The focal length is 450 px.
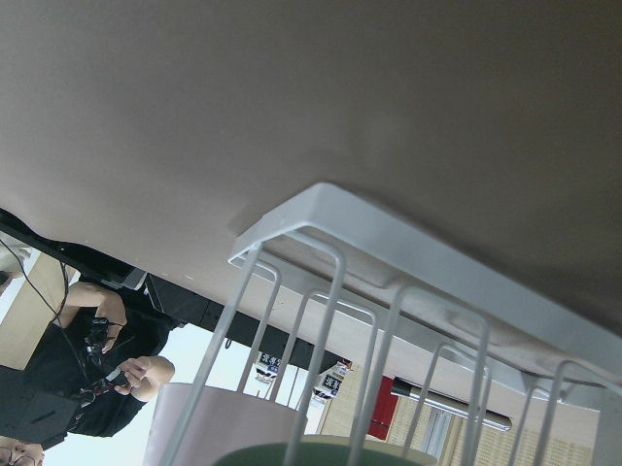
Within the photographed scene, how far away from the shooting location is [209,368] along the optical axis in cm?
17.1

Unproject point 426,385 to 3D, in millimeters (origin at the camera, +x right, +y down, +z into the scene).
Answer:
(64, 84, 254)

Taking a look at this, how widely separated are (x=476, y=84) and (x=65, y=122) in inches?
6.30

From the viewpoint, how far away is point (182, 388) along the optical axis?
206 millimetres

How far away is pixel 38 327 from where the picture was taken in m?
1.12

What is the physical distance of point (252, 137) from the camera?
0.423 ft

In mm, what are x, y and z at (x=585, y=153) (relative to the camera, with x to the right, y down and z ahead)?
(51, -15, 84)

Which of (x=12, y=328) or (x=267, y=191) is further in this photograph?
(x=12, y=328)

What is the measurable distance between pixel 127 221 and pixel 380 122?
0.920 feet

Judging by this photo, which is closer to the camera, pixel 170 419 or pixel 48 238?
pixel 170 419

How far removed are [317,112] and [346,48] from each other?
0.079 feet

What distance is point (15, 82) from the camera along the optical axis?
156 mm

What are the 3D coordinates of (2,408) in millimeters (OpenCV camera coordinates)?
(-735, 411, 1067)

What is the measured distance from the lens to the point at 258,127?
0.401 feet

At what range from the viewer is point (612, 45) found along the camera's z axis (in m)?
0.06

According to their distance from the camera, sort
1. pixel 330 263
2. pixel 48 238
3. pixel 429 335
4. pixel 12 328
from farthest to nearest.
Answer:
pixel 12 328, pixel 48 238, pixel 429 335, pixel 330 263

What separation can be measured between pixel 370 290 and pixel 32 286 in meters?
1.04

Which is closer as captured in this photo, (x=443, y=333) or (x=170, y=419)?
(x=170, y=419)

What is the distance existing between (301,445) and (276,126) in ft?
0.40

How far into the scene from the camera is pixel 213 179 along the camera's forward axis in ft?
0.57

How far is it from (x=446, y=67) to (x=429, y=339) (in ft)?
0.76

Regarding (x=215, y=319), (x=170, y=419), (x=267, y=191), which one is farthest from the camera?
(x=215, y=319)

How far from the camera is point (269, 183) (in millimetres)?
158
